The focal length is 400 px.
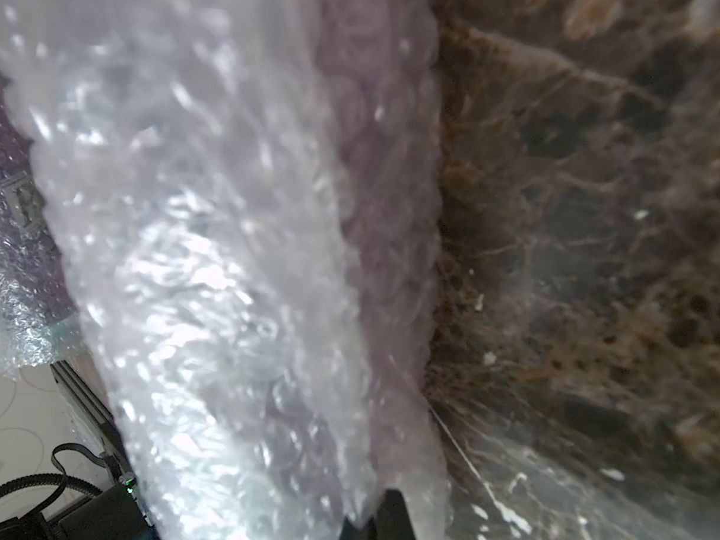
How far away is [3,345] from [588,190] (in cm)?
37.3

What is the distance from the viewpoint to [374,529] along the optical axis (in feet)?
0.257

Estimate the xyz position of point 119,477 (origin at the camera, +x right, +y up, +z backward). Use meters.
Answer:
(-0.239, -0.194, -0.400)

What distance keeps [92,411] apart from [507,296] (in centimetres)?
52.4

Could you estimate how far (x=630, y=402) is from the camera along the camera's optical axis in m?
0.078

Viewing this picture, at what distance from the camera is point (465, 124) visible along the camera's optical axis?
86 millimetres

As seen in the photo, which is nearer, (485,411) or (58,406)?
(485,411)

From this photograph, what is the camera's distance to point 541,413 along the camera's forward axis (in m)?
0.092

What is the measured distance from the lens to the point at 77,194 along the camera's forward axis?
6.9 cm

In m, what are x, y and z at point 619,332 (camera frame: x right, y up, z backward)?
(0.052, -0.012, -0.076)

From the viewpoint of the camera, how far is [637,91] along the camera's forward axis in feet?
0.214

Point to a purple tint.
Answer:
[383, 178]

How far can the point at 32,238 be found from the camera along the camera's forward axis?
28.8cm

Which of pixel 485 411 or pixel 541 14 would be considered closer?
pixel 541 14

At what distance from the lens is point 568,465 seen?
91 millimetres

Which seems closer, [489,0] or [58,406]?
[489,0]

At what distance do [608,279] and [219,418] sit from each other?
0.085 metres
